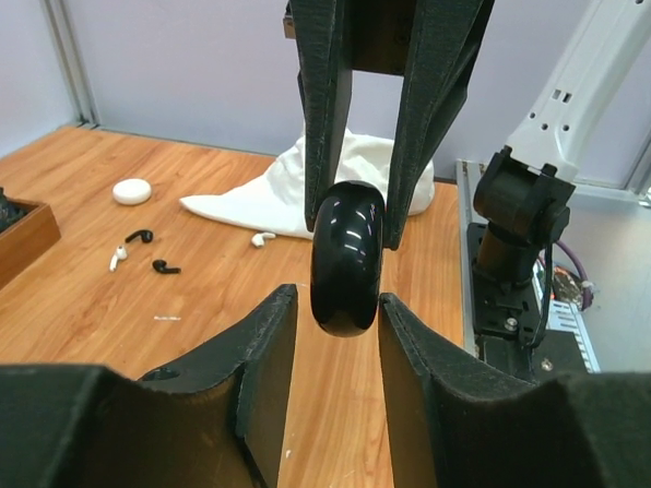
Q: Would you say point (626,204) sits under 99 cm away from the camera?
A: yes
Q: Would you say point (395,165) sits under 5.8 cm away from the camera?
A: no
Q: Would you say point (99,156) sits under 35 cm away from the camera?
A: no
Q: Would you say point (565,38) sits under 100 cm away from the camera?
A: yes
